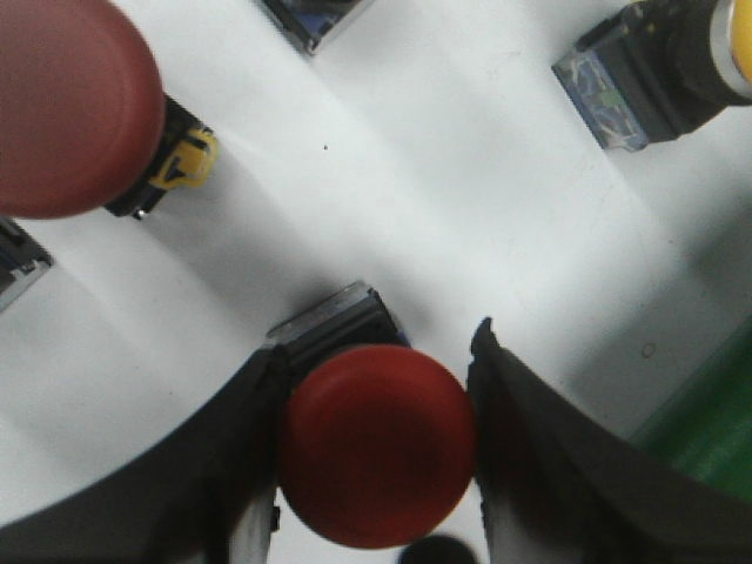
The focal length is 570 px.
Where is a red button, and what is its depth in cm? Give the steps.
Location: (377, 441)
Opposite edges: (280, 447), (475, 447)
Apparent size = 475 − 280 = 195 px
Actual size ≈ 3.7 cm
Depth = focal length × actual size ÷ apparent size = 570 × 3.7 ÷ 195 = 10.8 cm
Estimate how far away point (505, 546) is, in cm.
10.0
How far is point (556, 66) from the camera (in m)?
0.180
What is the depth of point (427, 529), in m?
0.108
